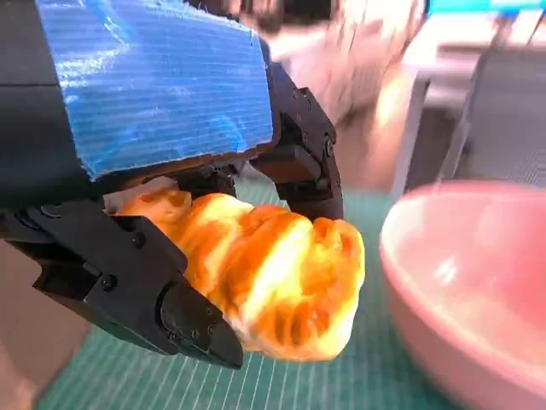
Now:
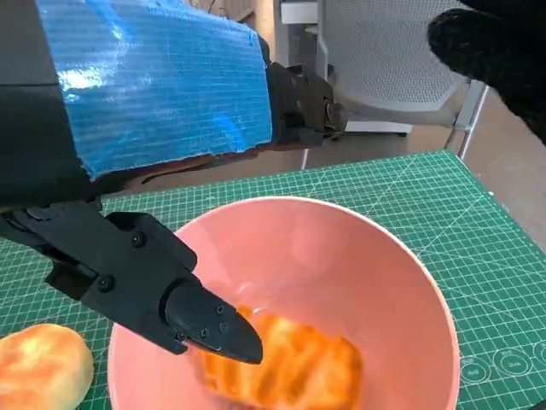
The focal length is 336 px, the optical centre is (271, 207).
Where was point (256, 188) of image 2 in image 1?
hidden
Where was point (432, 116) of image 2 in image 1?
out of view
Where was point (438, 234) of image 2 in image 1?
out of view
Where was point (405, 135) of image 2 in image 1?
hidden
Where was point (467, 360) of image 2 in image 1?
out of view
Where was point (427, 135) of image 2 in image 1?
out of view
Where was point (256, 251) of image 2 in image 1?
[458, 229]
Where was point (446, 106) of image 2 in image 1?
out of view
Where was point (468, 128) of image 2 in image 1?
out of view
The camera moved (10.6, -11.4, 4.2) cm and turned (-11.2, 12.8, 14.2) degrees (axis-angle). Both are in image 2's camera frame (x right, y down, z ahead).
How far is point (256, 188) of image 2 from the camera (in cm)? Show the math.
In image 1: hidden, so can't triangulate
Depth ≈ 42.4 cm
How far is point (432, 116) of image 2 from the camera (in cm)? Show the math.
In image 1: out of view, so can't triangulate
Depth ≈ 102.6 cm
